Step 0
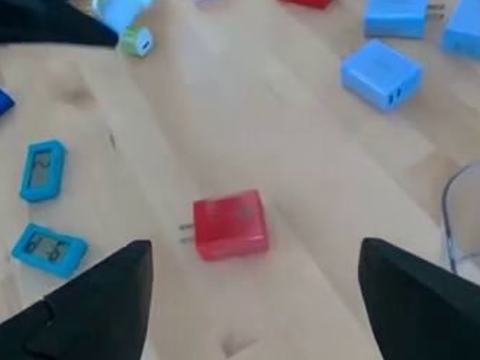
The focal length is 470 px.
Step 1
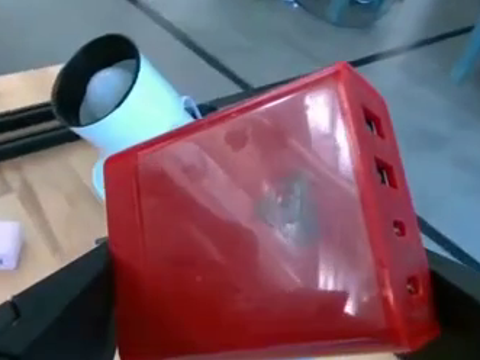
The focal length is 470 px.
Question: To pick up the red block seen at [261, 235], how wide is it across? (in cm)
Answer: 5.7 cm

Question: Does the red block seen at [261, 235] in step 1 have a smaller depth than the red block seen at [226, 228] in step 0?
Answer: yes

